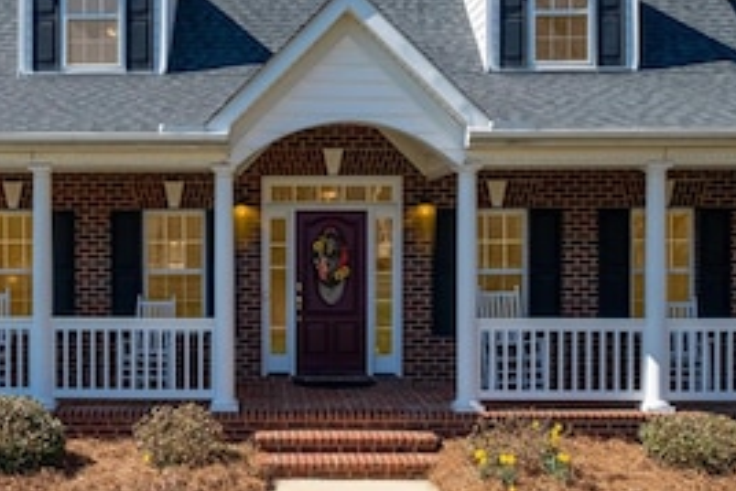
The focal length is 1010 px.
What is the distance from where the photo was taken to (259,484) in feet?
32.6

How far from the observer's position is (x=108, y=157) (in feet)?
37.7

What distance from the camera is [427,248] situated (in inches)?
563

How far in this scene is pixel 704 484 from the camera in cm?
1048

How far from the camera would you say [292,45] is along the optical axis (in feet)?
36.5

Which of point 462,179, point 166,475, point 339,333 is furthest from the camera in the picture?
point 339,333

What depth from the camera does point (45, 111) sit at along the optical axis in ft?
38.8

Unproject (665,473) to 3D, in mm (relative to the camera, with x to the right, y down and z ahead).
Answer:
(2979, 2305, 10802)

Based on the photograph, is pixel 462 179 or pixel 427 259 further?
pixel 427 259

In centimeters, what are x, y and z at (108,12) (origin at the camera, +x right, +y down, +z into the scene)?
(-355, -320, 1342)

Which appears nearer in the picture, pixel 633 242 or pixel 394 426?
pixel 394 426

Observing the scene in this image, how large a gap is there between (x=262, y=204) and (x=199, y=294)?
1.55 metres

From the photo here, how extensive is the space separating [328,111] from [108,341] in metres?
3.95

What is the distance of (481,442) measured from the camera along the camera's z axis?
11.1m

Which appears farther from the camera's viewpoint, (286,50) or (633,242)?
(633,242)

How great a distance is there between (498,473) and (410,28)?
22.1ft

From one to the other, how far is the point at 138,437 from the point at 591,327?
5406 millimetres

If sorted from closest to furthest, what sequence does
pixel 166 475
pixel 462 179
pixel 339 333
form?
pixel 166 475, pixel 462 179, pixel 339 333

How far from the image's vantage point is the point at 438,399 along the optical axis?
12.8 meters

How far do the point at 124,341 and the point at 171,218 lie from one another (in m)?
1.95

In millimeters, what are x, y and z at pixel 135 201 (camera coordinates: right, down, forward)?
(-3248, -614, 13821)

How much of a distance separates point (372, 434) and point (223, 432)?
65.0 inches

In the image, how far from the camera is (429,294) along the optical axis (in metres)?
14.4
